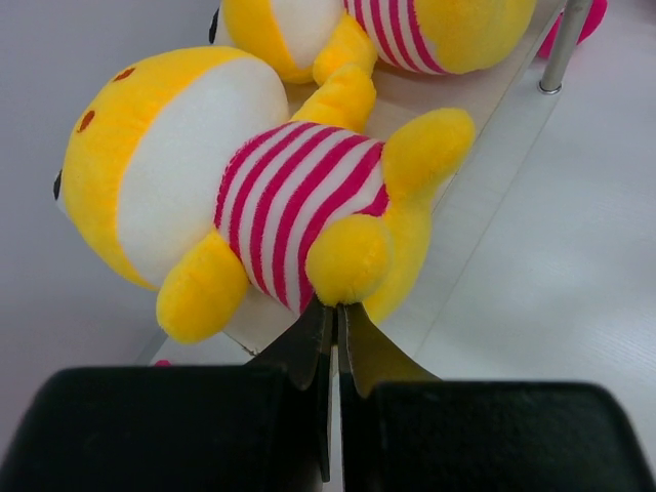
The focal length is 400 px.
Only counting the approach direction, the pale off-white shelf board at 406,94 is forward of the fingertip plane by 13.4 centimeters.
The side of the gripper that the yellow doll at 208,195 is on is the left.
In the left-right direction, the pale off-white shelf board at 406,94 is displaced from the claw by 4.0 centimeters right.
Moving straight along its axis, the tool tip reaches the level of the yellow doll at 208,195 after 4.1 centimeters.
